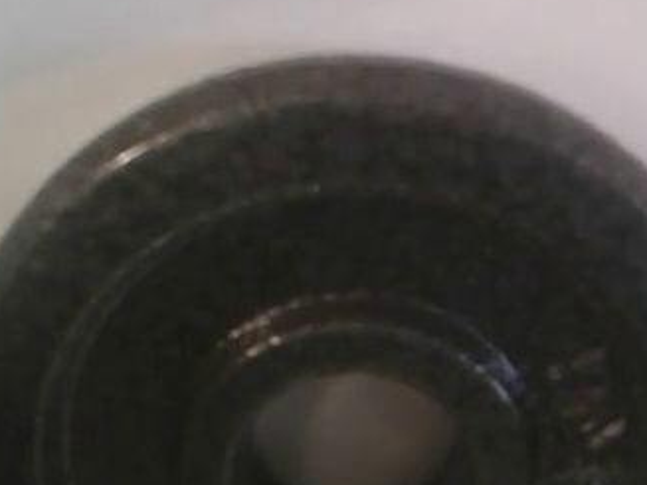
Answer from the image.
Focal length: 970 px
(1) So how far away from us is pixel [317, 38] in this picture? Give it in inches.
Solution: 4.3 inches.
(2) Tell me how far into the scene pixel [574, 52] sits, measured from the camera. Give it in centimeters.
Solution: 11.0 centimeters.
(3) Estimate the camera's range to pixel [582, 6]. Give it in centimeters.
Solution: 10.9 centimeters.
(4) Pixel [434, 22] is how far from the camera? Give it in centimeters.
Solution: 10.9 centimeters.
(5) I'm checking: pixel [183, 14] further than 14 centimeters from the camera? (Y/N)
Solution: N.
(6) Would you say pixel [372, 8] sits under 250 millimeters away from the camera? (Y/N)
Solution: Y.
